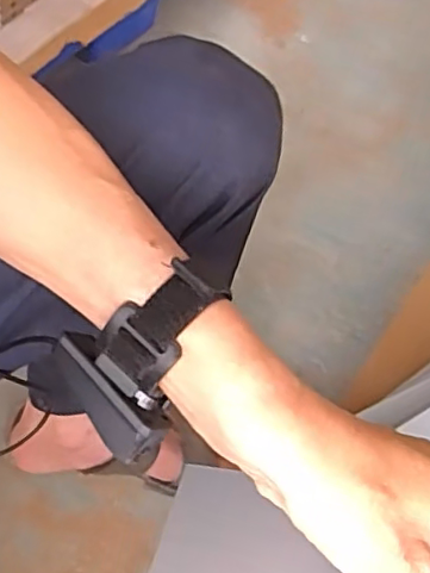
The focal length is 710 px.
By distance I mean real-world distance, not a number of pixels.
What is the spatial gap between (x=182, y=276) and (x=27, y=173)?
85mm

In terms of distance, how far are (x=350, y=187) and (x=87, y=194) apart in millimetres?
700

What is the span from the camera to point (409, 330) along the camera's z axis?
2.599 feet

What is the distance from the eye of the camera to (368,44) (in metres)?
1.10

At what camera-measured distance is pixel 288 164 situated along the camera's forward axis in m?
1.00

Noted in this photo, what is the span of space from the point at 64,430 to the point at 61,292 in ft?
1.18

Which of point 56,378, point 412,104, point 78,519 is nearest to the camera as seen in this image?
point 56,378

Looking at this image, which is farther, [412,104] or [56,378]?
[412,104]

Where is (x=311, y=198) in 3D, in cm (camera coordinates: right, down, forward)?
(12.2, -11.5, 97.5)

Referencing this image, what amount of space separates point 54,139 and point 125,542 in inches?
20.97

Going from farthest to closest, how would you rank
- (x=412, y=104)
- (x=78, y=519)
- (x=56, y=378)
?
(x=412, y=104), (x=78, y=519), (x=56, y=378)

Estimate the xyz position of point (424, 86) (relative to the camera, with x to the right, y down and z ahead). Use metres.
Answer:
(0.285, -0.277, 1.065)

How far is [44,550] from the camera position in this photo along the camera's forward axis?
72.0cm

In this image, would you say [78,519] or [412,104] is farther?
[412,104]

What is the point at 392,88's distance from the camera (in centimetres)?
106.8

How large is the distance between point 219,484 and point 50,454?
0.35 m

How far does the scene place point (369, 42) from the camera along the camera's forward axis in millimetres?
1102

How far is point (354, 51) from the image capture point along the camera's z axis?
1.09 m

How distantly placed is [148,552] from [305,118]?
24.39 inches

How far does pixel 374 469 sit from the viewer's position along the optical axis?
29.3cm

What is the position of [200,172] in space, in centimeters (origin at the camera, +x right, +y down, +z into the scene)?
(-0.9, -5.9, 37.4)

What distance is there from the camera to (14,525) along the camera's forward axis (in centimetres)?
72.6
